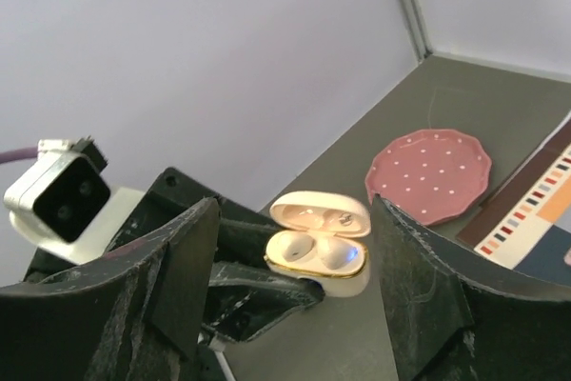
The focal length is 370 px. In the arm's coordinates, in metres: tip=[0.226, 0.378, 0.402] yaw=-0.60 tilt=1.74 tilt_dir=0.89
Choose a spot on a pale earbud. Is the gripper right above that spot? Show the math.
Pale earbud: at (335, 251)
Going straight down, the gripper lands at: (338, 268)
Offset right in the image ≈ 0.000 m
Offset up in the image ≈ 0.006 m
Image right, in the arm's axes = (cos(yaw), sin(yaw)) = (cos(-0.60), sin(-0.60)) = (0.825, -0.565)
Image up, in the arm's axes = (-sin(yaw), cos(yaw)) = (0.565, 0.825)
Move = offset right · image right + offset up · image up = 0.000 · (0.825, -0.565) + 0.006 · (0.565, 0.825) = (0.003, 0.005) m
Goal = tip + move = (0.226, 0.378) + (0.003, 0.005) = (0.229, 0.383) m
Length of the move = √(0.003² + 0.005²) = 0.006 m
Lined up (within 0.02 m)? 0.006 < 0.02, so yes
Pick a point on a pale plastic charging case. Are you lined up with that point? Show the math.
Pale plastic charging case: at (322, 214)
Going straight down, the gripper lands at: (338, 268)
Offset right in the image ≈ -0.003 m
Offset up in the image ≈ 0.025 m
Image right, in the arm's axes = (cos(yaw), sin(yaw)) = (cos(-0.60), sin(-0.60)) = (0.825, -0.565)
Image up, in the arm's axes = (-sin(yaw), cos(yaw)) = (0.565, 0.825)
Move = offset right · image right + offset up · image up = -0.003 · (0.825, -0.565) + 0.025 · (0.565, 0.825) = (0.012, 0.022) m
Goal = tip + move = (0.226, 0.378) + (0.012, 0.022) = (0.238, 0.400) m
Length of the move = √(0.012² + 0.022²) = 0.025 m
Lined up (within 0.02 m)? 0.025 ≥ 0.02, so no
